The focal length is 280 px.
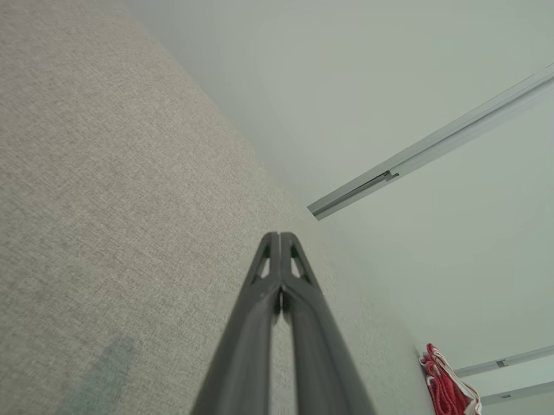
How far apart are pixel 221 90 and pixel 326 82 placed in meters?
0.23

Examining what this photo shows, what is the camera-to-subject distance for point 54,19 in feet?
0.74

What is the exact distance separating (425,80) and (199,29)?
481mm

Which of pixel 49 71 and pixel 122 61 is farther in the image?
pixel 122 61

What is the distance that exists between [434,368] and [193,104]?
624 mm

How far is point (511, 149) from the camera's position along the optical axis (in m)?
0.64

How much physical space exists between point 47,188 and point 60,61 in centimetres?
11.6

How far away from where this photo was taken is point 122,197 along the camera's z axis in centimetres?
19.1

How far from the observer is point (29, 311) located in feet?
0.42

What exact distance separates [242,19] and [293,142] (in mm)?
280

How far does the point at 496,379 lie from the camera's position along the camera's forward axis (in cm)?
103.0

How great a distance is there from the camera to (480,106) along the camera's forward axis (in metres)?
0.60

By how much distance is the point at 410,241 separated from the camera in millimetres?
819

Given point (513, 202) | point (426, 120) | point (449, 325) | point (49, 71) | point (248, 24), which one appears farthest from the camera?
point (449, 325)

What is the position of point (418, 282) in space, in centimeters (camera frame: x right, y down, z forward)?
(44.7, 23.7, 89.3)

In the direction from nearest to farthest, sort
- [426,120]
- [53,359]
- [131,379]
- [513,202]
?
[53,359] → [131,379] → [426,120] → [513,202]

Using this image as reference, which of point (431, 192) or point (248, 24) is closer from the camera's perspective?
point (248, 24)

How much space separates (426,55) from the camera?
55.5 cm

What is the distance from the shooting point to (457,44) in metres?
0.54

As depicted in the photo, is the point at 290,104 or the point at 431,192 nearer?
the point at 290,104

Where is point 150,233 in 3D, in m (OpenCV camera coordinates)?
(-0.085, 0.017, 0.195)

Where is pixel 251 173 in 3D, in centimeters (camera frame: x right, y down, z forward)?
(-3.2, -4.4, 36.8)

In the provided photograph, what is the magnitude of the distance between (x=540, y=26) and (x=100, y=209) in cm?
77.5
